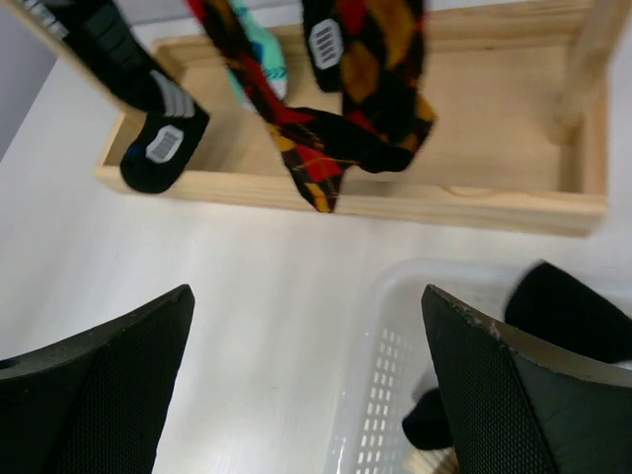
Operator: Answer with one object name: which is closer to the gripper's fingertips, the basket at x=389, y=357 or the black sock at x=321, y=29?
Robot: basket
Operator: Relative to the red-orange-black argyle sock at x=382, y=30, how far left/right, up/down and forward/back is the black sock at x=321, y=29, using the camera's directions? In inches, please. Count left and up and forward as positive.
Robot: [1.0, 5.8, 10.5]
